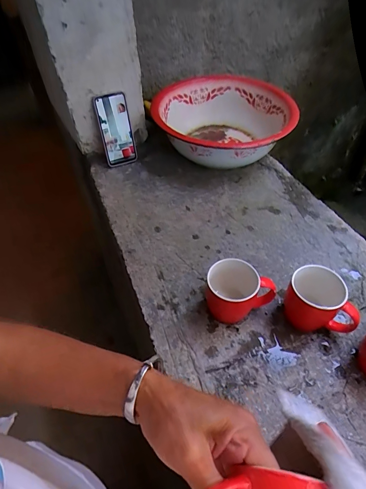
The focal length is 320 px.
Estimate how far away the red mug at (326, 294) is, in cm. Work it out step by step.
Edges: (284, 312), (359, 312)
Real size ≈ 11.6 cm
Size in pixels = 359 − 284 = 75 px
Distance = focal length × real size ÷ size in pixels = 320 × 11.6 ÷ 75 = 49.5 cm
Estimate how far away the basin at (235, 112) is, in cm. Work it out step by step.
Edges: (150, 115), (299, 115)
Real size ≈ 40.5 cm
Size in pixels = 299 − 150 = 149 px
Distance = focal length × real size ÷ size in pixels = 320 × 40.5 ÷ 149 = 87.0 cm
